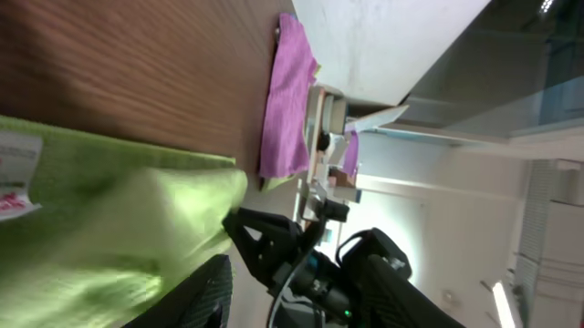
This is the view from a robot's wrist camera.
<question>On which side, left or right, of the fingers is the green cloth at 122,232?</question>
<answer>left</answer>
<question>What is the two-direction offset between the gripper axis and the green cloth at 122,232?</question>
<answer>10.6 centimetres left, 4.7 centimetres down</answer>
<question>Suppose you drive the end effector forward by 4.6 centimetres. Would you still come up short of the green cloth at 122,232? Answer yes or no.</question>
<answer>yes</answer>
